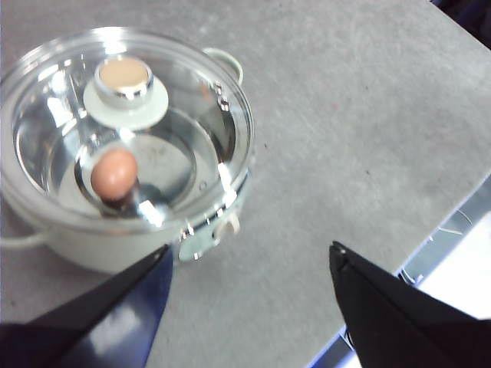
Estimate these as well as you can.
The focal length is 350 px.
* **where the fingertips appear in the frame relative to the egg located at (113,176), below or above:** below
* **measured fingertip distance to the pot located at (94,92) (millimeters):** 236
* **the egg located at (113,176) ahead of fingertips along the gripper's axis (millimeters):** 213
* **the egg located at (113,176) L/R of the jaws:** left
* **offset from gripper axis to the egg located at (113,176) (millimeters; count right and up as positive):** (-137, -43)
